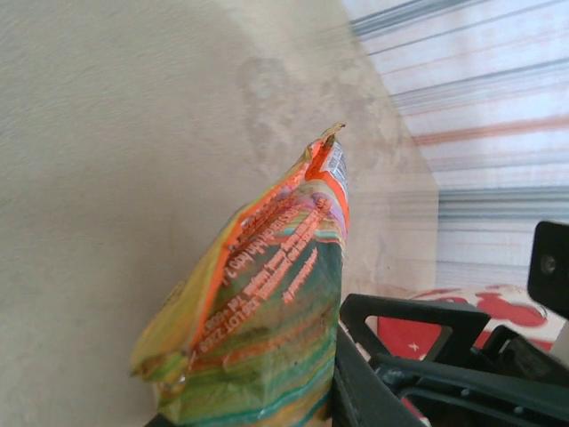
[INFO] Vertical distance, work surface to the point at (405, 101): 0.015 meters.
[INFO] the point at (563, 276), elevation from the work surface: 0.148 meters.
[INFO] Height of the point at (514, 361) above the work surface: 0.130 meters.
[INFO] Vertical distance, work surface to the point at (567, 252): 0.150 meters.
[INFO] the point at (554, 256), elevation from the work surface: 0.146 meters.
